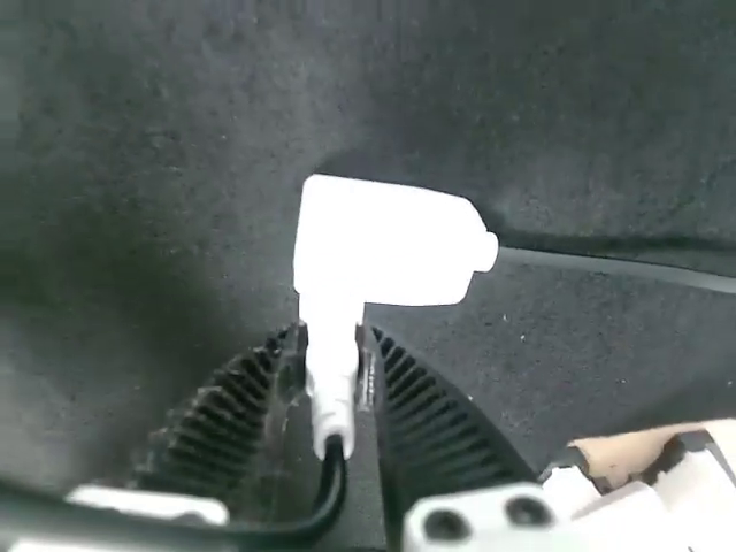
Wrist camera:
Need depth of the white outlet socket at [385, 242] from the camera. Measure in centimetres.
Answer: Approx. 13.6 cm.
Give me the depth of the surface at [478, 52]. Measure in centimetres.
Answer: Approx. 12.8 cm.
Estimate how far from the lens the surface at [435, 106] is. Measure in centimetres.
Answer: Approx. 13.5 cm.
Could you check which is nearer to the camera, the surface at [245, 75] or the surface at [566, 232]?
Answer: The surface at [245, 75].
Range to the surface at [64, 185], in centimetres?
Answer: Approx. 14.4 cm.
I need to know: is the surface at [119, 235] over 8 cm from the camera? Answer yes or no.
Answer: Yes.
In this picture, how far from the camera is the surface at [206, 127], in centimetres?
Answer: Approx. 13.7 cm.
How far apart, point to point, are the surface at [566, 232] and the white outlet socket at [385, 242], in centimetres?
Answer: Approx. 5.9 cm.
